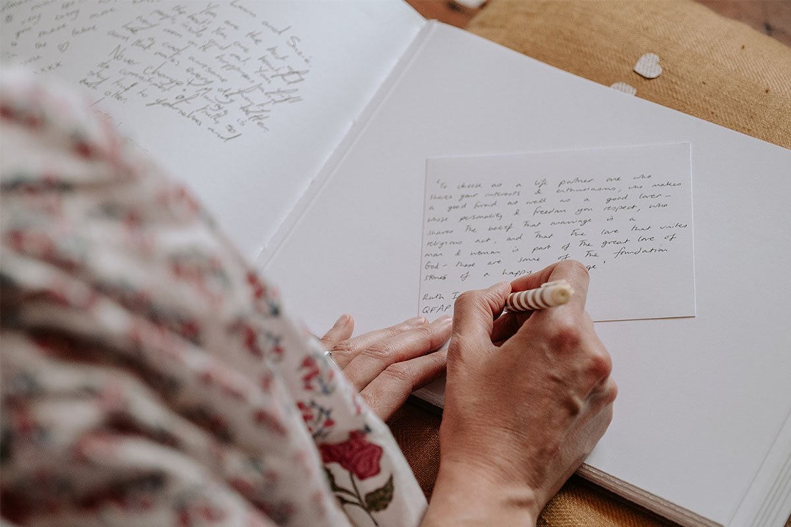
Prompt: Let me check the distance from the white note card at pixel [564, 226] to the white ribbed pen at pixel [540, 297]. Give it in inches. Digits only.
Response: 4.0

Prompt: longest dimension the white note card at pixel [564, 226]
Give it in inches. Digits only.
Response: 6.2

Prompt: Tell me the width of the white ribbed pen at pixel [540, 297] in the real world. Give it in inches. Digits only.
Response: 0.4

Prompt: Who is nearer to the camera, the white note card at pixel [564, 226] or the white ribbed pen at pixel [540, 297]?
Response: white ribbed pen

